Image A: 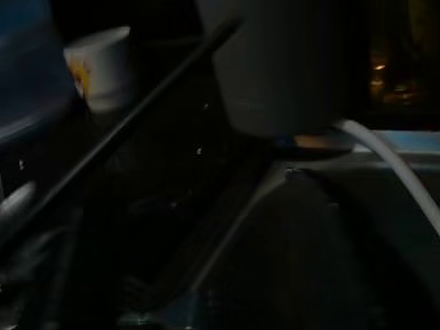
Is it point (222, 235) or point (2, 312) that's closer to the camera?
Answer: point (2, 312)
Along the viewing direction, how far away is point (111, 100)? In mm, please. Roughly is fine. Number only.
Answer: 522
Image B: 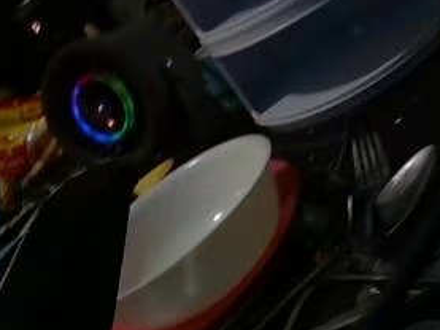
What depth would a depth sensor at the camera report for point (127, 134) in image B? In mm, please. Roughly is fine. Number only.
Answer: 661
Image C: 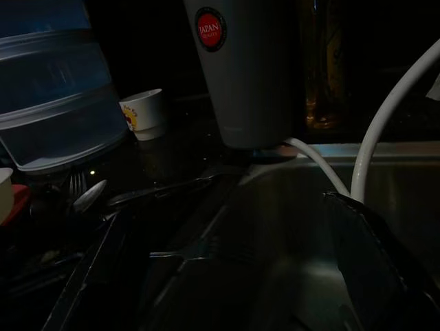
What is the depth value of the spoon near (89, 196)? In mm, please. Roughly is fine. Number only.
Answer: 326
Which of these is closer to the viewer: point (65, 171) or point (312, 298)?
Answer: point (312, 298)
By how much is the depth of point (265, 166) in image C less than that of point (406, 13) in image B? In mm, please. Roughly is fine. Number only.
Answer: 159
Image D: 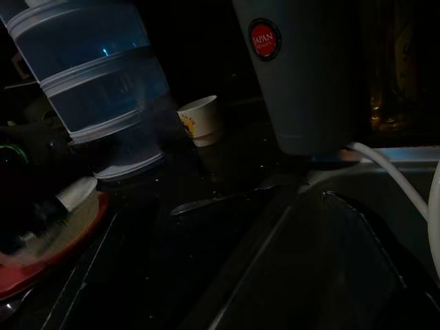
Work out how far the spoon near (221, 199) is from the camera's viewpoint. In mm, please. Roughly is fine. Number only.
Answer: 339
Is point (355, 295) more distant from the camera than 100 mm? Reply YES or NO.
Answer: NO
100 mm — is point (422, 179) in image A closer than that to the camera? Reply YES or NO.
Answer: NO
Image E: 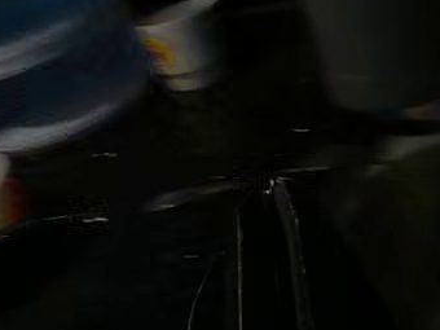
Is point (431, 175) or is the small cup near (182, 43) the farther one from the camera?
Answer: small cup near (182, 43)
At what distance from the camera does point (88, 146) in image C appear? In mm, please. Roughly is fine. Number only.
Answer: 509
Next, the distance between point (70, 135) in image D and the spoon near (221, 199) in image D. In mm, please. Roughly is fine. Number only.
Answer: 373
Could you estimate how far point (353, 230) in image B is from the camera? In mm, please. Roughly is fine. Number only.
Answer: 361
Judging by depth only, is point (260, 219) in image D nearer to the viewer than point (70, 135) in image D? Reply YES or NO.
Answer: YES
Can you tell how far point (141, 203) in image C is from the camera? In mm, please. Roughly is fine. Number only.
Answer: 304
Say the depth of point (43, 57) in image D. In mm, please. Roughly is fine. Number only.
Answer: 479
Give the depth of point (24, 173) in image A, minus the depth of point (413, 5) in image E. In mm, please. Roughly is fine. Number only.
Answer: 95
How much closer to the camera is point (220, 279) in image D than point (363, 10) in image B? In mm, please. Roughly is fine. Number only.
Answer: 290
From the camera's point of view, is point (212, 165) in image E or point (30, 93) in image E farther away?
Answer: point (30, 93) in image E
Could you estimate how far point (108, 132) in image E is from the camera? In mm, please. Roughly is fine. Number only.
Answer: 536
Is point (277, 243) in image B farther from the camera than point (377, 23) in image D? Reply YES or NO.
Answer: YES
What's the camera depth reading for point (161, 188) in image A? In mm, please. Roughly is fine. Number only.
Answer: 348
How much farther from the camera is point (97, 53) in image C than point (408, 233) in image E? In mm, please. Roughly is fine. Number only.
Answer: 144
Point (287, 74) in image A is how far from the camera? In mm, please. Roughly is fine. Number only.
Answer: 350
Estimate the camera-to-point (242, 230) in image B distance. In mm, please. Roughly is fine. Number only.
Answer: 355
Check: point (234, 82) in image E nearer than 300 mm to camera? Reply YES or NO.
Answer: NO
